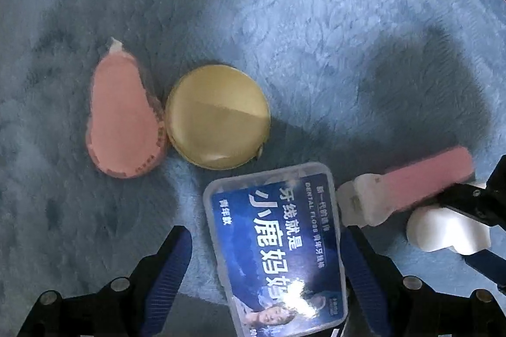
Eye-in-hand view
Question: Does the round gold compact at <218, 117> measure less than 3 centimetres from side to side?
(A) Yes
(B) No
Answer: B

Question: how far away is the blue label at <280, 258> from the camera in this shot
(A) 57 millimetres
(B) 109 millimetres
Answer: B

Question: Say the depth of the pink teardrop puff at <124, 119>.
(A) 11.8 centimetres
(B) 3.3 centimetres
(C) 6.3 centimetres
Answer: A

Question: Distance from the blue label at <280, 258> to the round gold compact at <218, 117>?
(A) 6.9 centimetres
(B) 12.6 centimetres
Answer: A

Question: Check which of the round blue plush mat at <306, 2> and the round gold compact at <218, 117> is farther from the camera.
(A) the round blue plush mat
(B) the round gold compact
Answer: A

